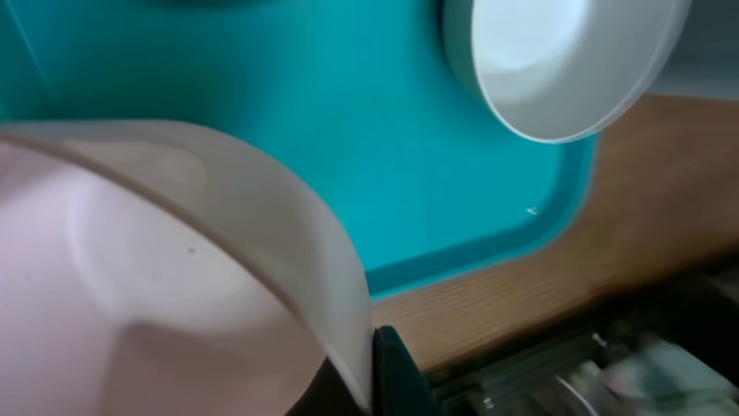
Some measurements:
Q: I want to know how far the spot at 353,83 is from the camera.
A: 7.5 inches.
Q: Could you figure out which of the spot at 127,113 and the spot at 509,280 is farther away?
A: The spot at 509,280.
Q: The spot at 529,365 and the spot at 353,83: distance?
A: 11.2 inches.
Q: Taking depth into account, what's the distance between the spot at 546,94 and the spot at 472,392?
A: 9.7 inches.
Q: distance camera the spot at 151,276
A: 5.1 inches.
